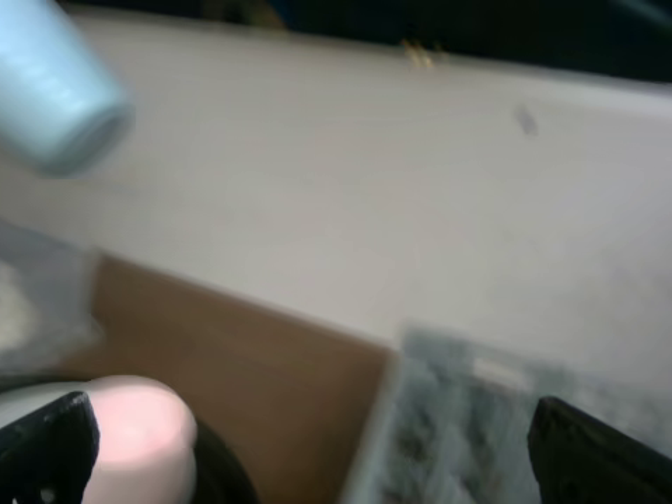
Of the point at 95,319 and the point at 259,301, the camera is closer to the point at 95,319.
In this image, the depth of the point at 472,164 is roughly 58.3 centimeters.
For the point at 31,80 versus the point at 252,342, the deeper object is the point at 252,342.
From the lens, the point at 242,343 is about 58.8 centimeters away.
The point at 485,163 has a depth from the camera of 57.9 centimeters.
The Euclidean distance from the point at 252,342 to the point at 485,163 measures 37.6 centimeters.
